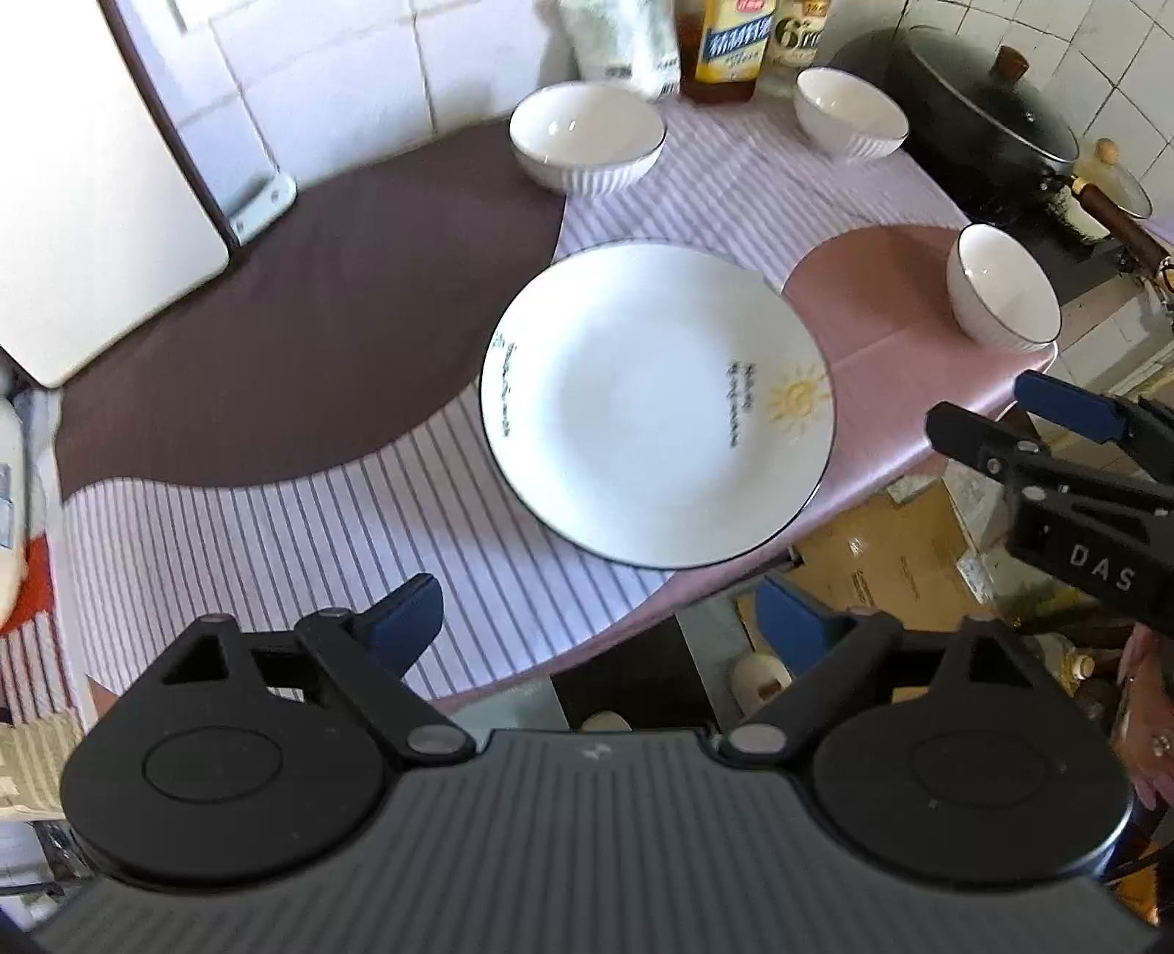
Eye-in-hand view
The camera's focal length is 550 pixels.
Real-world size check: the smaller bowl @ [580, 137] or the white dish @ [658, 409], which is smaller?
smaller bowl
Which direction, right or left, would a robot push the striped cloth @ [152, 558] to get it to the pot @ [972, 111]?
right
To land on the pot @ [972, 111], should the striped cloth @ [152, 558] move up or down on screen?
up
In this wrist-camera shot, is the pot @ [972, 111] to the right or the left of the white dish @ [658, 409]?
right
